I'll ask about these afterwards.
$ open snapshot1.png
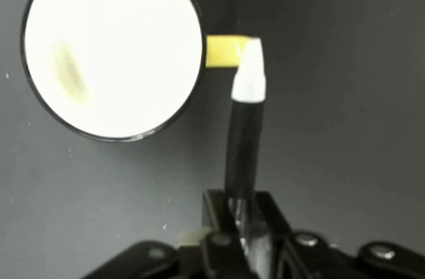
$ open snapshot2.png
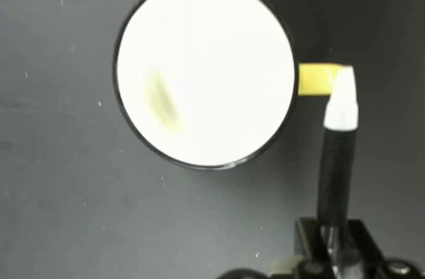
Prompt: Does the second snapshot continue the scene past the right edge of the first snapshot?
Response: no

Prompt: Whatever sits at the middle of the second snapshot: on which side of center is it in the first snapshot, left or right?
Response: left

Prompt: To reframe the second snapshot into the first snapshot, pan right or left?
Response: right

